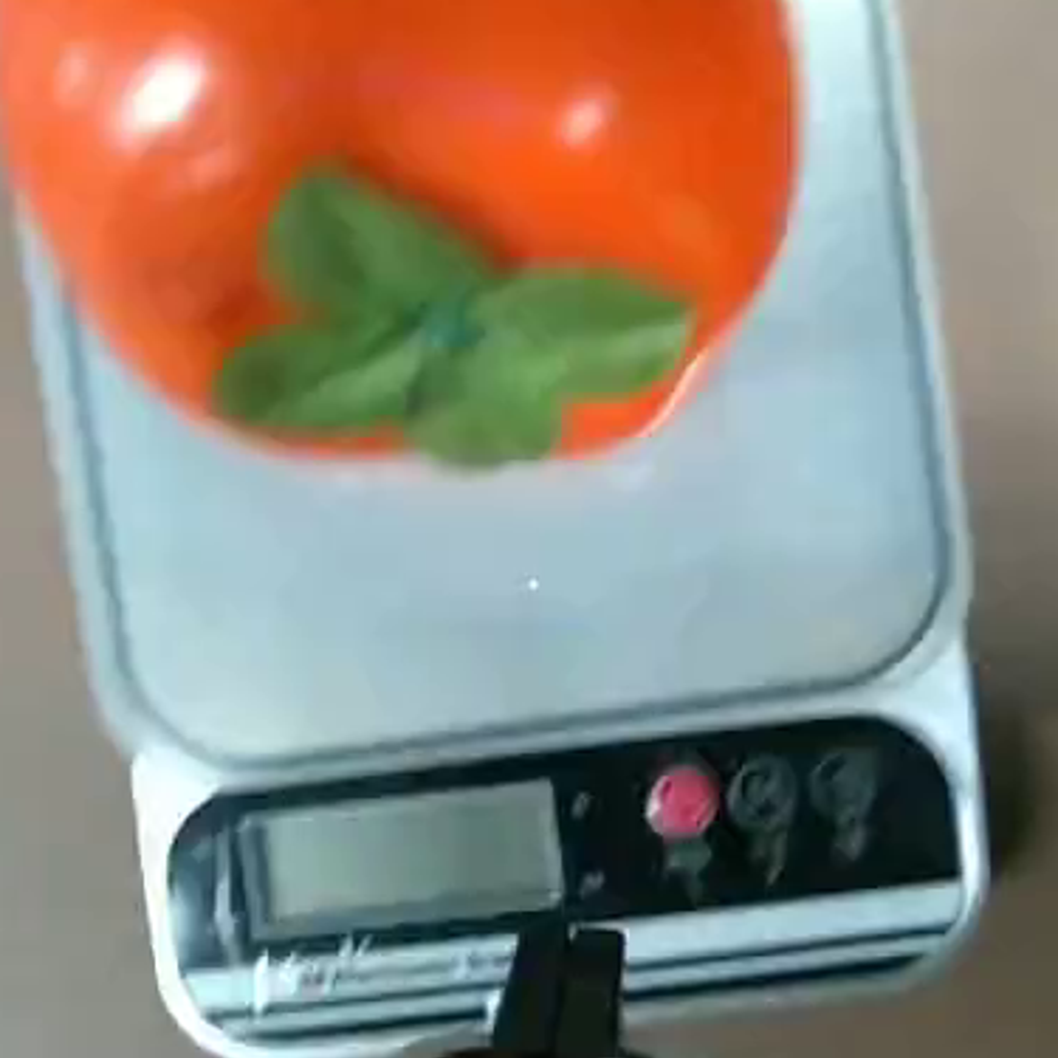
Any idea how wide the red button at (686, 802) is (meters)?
roughly 0.013m
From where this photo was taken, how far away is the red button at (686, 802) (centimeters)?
roughly 19.7cm
